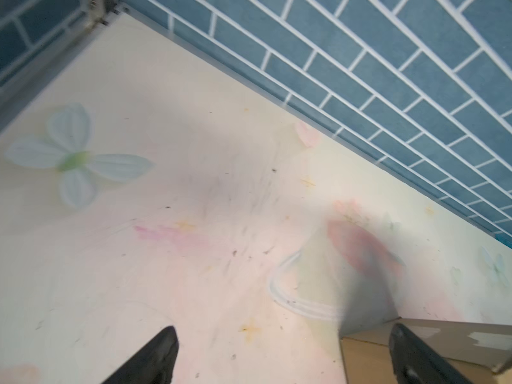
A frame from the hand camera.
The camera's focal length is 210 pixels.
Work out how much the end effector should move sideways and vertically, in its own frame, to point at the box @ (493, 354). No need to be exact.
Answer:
right 17 centimeters, down 9 centimeters
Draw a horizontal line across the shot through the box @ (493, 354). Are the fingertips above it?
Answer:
yes
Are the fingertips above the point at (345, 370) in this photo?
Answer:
yes
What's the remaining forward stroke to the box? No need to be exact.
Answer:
4 centimeters
